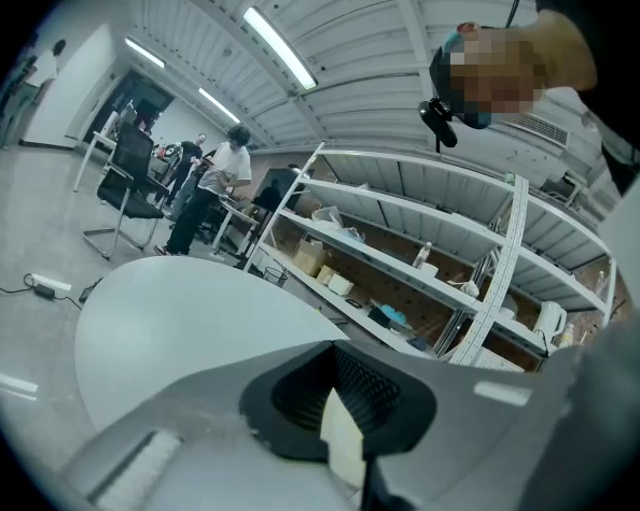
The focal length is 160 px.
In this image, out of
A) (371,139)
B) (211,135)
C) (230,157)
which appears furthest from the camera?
(211,135)

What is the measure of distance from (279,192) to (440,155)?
79.51 inches

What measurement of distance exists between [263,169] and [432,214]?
147.45 inches

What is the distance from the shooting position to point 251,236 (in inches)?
96.68

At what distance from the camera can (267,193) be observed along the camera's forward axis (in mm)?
2267

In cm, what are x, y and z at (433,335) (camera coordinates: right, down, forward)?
(96.0, 67.9, 112.2)

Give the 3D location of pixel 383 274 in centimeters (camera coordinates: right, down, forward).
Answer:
(61.3, 18.9, 151.1)

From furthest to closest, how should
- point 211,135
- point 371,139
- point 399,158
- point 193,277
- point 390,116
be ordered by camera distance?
point 211,135 → point 371,139 → point 390,116 → point 399,158 → point 193,277

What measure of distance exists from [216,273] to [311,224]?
1.06 metres

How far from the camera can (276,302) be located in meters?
0.40

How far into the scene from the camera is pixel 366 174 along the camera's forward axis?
1.59 meters

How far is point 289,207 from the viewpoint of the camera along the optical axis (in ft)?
5.94

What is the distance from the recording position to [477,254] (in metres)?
0.94

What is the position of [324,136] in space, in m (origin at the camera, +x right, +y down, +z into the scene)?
(0.073, -2.136, 2.523)

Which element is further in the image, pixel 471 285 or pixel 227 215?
pixel 227 215

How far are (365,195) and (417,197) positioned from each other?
70.6 cm

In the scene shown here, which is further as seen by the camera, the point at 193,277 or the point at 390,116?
the point at 390,116

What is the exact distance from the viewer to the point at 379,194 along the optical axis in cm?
110.2

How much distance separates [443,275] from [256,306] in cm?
152.3

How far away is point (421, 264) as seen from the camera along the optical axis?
2.855 ft

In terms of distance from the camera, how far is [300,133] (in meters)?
2.90

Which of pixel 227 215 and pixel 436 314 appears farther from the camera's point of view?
pixel 227 215

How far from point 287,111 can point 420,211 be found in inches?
119.61
